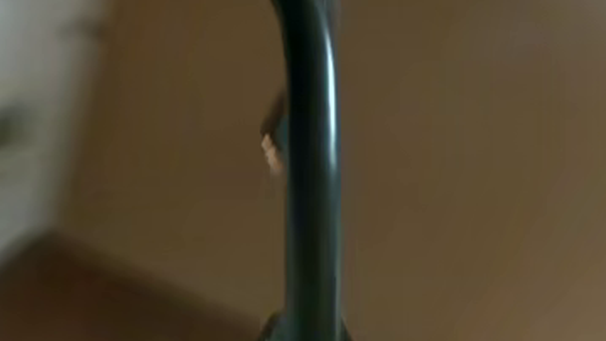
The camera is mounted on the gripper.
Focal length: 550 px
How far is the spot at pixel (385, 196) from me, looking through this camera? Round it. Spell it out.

seventy-two centimetres

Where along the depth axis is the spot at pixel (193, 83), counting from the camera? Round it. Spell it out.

seventy-one centimetres

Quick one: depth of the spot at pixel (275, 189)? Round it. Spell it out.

seventy-four centimetres

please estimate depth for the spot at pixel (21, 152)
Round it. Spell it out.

sixty-five centimetres

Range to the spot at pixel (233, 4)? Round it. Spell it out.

sixty-six centimetres

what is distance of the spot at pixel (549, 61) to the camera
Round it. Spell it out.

sixty-two centimetres

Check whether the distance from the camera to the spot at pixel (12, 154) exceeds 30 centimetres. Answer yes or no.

yes

